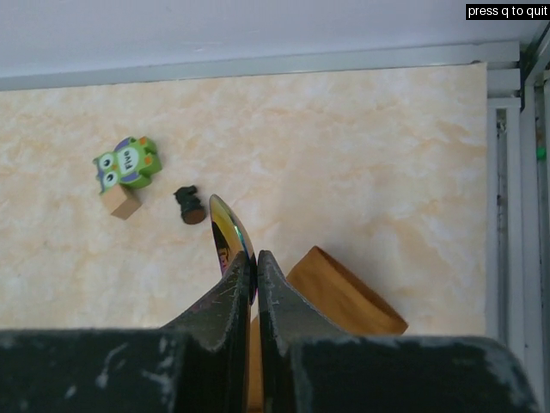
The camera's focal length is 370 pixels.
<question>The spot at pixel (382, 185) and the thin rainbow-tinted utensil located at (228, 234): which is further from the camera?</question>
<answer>the spot at pixel (382, 185)</answer>
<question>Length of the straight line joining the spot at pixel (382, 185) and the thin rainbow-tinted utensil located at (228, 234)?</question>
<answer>approx. 21 centimeters</answer>
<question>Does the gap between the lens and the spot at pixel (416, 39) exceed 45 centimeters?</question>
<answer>no</answer>
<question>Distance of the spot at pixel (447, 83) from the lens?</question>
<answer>approx. 34 centimeters</answer>
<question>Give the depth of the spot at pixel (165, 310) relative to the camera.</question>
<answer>approx. 35 centimeters</answer>
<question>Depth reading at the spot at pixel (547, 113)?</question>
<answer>approx. 32 centimeters</answer>
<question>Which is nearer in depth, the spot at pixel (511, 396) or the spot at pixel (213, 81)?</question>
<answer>the spot at pixel (511, 396)</answer>
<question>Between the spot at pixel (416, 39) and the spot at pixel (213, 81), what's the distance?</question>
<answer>approx. 21 centimeters</answer>
